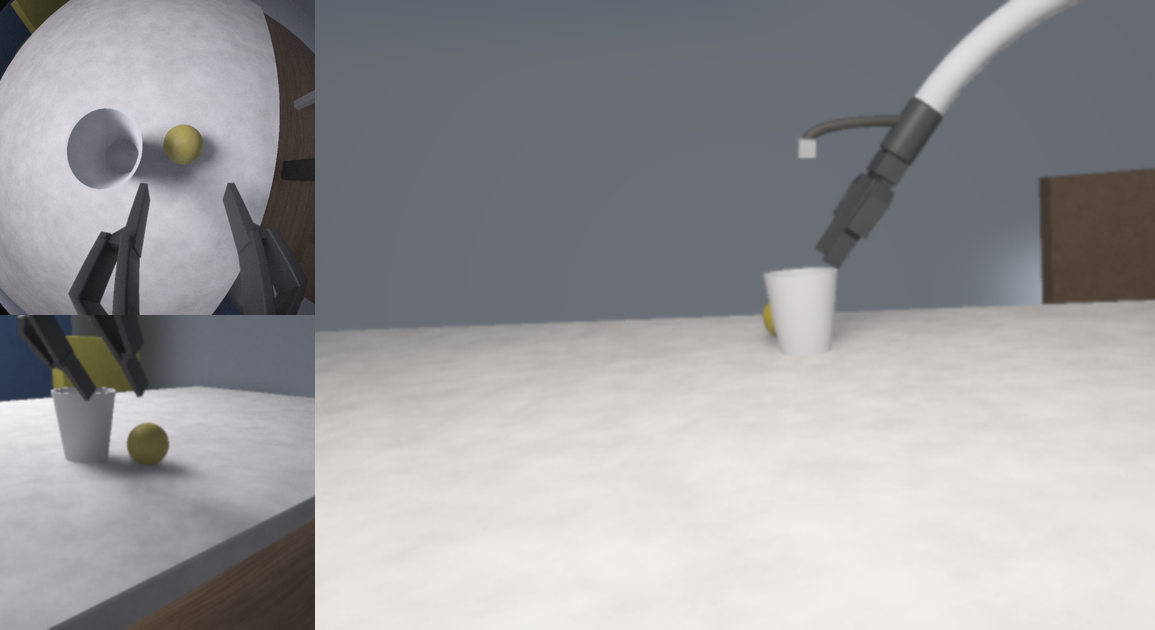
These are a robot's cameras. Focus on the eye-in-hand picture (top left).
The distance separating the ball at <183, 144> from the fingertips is 6.8cm.
